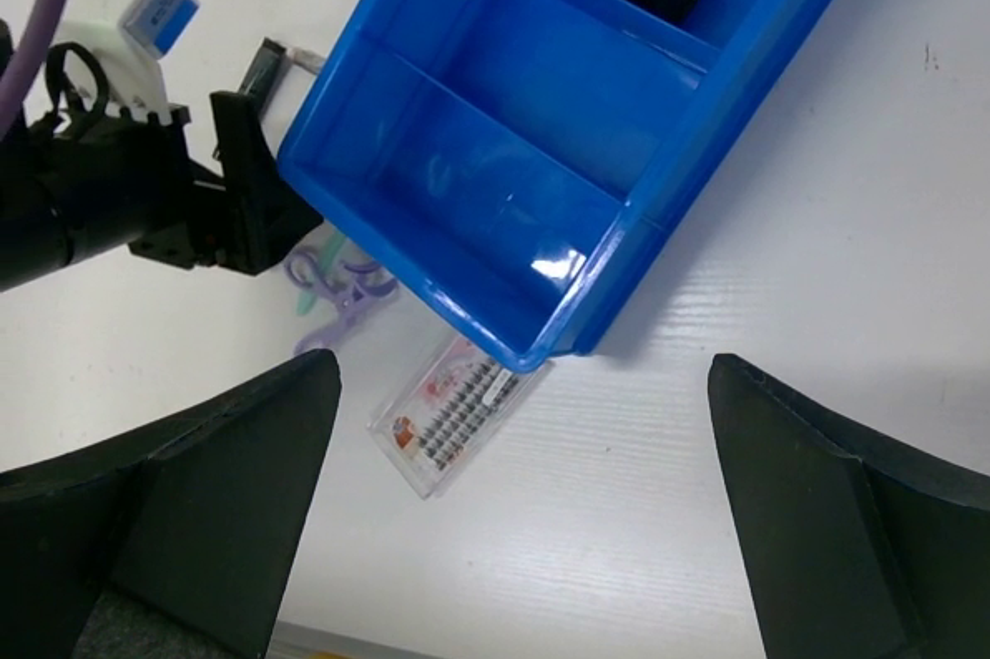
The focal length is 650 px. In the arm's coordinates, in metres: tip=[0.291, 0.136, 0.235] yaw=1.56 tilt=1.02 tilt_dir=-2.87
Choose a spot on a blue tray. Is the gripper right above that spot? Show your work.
Blue tray: pixel (534, 70)
Spot straight below the gripper: (709, 353)
Gap right in the picture ≈ -0.100 m
Gap up in the picture ≈ 0.170 m
Picture right, in the arm's axes = (cos(yaw), sin(yaw)) = (cos(1.56), sin(1.56)) = (0.011, 1.000)
Picture up, in the arm's axes = (-sin(yaw), cos(yaw)) = (-1.000, 0.011)
Move = gap right × picture right + gap up × picture up = -0.100 × (0.011, 1.000) + 0.170 × (-1.000, 0.011) = (-0.171, -0.098) m
Goal = tip + move = (0.291, 0.136) + (-0.171, -0.098) = (0.120, 0.038) m
Length of the move = √((-0.171)² + (-0.098)²) = 0.197 m
Lined up (within 0.02 m)? 0.197 ≥ 0.02, so no
